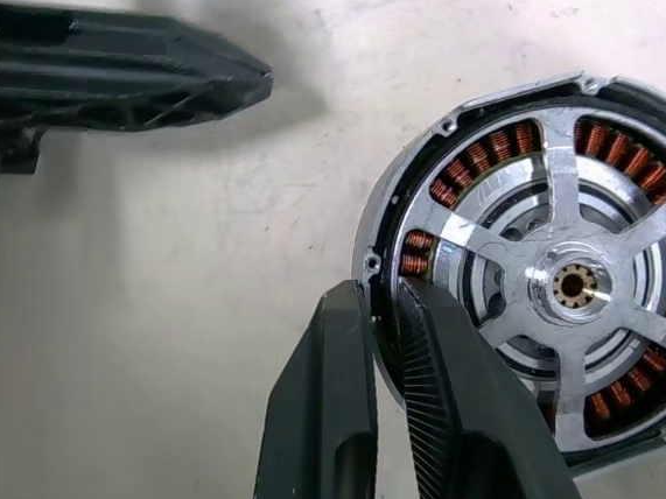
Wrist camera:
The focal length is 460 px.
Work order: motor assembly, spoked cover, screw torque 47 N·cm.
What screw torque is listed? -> The listed screw torque is 47 N·cm.
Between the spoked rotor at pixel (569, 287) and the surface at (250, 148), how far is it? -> approximately 10.7 cm
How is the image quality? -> Slightly soft and grainy
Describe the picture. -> Black gripper jaws hold the edge of a round, spoked metal motor with copper windings on a pale surface, with another dark pointed object at the upper left.
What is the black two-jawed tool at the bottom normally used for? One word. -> Gripping
